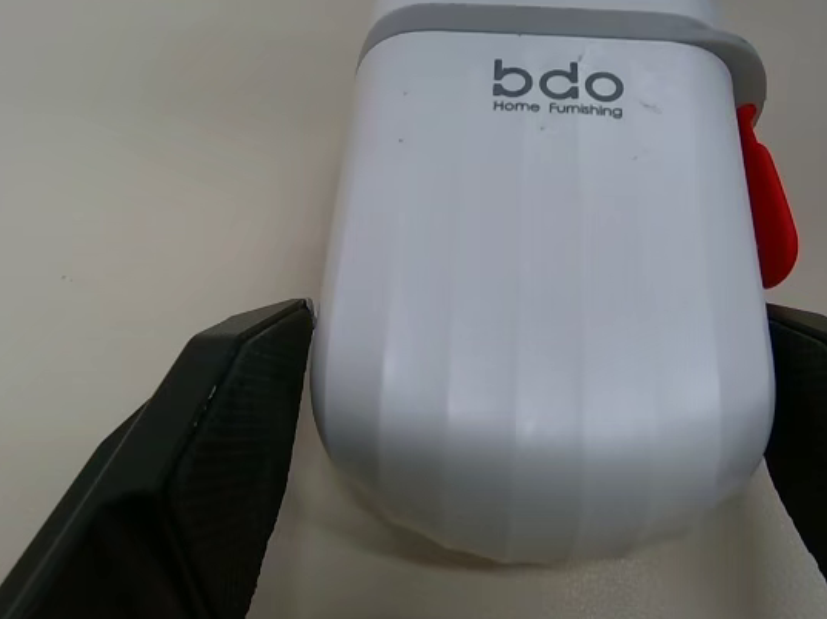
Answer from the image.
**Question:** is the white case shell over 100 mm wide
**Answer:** no

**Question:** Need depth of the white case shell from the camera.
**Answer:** 70 mm

